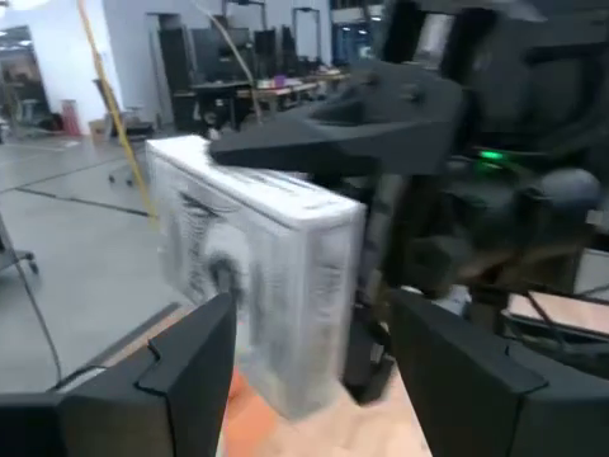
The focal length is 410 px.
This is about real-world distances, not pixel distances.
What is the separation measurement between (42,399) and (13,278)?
316.6 centimetres

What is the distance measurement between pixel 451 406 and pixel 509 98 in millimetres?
110

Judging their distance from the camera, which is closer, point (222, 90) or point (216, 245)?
point (216, 245)

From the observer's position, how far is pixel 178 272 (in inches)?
6.10

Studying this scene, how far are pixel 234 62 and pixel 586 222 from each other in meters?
4.582

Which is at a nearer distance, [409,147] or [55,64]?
[409,147]

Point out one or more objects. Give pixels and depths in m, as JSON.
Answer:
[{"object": "deck", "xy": [269, 279], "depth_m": 0.113}]

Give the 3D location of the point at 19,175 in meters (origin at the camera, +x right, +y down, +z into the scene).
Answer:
(-3.469, -0.643, 4.720)

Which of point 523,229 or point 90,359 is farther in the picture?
point 90,359

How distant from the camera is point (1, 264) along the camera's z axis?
8.167ft

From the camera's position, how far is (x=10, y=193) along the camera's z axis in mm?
4269

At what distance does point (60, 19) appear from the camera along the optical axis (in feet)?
17.072

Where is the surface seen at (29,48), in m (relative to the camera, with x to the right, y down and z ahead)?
(-3.721, -2.438, 5.265)

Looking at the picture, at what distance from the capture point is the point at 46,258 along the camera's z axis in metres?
2.800

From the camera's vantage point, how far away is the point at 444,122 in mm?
136

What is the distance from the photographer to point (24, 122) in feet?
17.979

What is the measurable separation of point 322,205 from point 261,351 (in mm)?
48

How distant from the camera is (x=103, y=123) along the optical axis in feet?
18.632
